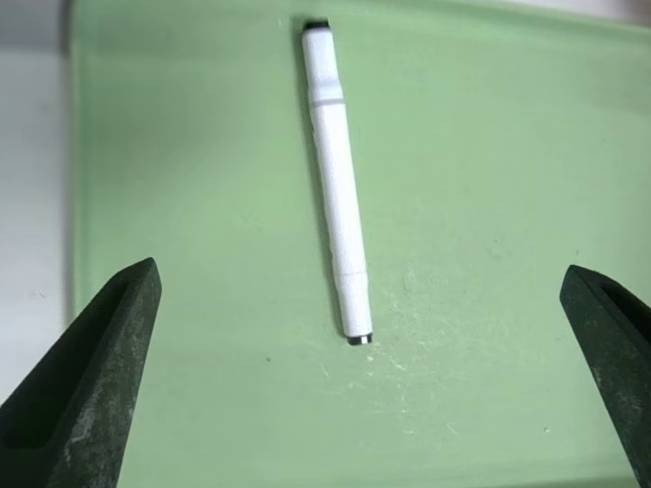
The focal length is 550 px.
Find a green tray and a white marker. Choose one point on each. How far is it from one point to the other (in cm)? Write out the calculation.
Green tray: pixel (560, 133), depth ~ 30.1 cm
White marker: pixel (318, 46), depth ~ 25.1 cm
Difference in the image plane ~ 13.6 cm
Depth difference = 30.1 - 25.1 = 5.0 cm
Total distance = sqrt(difference in the image plane**2 + depth difference**2) = sqrt(13.6**2 + 5.0**2) = 14.5 cm
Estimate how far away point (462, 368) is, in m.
0.304
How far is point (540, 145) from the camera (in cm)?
29.9
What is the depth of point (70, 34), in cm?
23.9
